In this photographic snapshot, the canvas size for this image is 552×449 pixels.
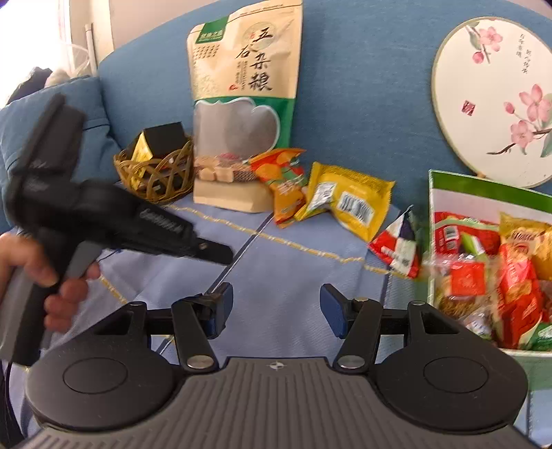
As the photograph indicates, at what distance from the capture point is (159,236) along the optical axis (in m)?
0.147

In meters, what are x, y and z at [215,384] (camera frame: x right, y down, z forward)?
(-0.014, 0.035, 0.048)

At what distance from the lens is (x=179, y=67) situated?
1.226ft

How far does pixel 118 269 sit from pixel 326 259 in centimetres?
24.0

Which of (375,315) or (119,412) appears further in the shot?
(375,315)

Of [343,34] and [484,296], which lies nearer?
[484,296]

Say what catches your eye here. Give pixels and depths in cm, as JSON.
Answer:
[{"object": "yellow packet", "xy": [351, 200], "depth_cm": 26.9}, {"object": "orange packet", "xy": [284, 186], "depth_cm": 29.8}, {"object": "big kraft grain pouch", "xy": [241, 114], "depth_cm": 29.0}, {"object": "red-white-green packet", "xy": [398, 247], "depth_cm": 22.7}, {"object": "woven basket", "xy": [155, 172], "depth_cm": 33.3}, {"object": "green box", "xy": [483, 193], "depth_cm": 22.4}]

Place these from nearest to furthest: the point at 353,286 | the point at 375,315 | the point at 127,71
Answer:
the point at 375,315, the point at 353,286, the point at 127,71

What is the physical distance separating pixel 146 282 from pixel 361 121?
1.017 ft

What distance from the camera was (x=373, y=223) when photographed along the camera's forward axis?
10.56 inches

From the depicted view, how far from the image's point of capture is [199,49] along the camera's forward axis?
11.66 inches

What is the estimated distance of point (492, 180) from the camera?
21.8 cm

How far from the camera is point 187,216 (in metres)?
0.339

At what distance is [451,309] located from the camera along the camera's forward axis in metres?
0.131

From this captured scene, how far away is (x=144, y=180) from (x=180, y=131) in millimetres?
97

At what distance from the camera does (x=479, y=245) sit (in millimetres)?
160

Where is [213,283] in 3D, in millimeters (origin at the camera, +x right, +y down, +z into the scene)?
(-64, 54, 244)

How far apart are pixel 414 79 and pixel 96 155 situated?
59.6 centimetres
